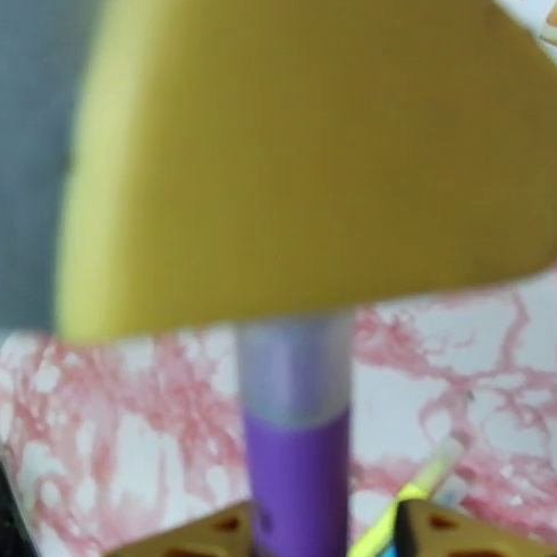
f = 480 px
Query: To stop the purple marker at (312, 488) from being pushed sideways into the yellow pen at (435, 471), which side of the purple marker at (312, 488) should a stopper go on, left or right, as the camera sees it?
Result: Right
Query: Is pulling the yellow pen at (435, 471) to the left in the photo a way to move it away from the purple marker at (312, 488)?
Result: No
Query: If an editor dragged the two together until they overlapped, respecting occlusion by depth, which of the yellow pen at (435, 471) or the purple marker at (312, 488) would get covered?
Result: The yellow pen
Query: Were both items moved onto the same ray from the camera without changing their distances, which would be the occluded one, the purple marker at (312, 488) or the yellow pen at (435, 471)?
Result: The yellow pen
